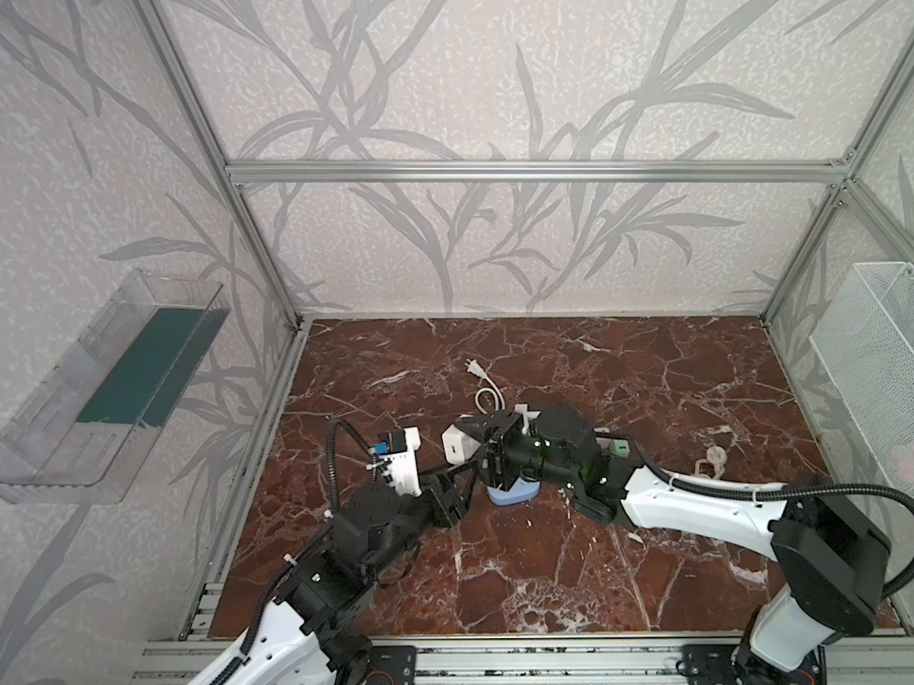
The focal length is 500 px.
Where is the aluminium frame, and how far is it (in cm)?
(640, 673), 76.8 cm
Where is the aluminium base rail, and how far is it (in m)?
(462, 673), 0.767 m
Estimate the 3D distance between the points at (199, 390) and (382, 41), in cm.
69.2
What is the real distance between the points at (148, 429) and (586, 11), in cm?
86.9
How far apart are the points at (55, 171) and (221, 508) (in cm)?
63.3
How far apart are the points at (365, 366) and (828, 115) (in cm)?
104.9
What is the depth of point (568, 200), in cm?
104.7
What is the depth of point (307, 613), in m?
0.533
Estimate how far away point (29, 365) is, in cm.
59.4
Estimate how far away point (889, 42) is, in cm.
81.9
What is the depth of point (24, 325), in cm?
58.9
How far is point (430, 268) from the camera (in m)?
1.176
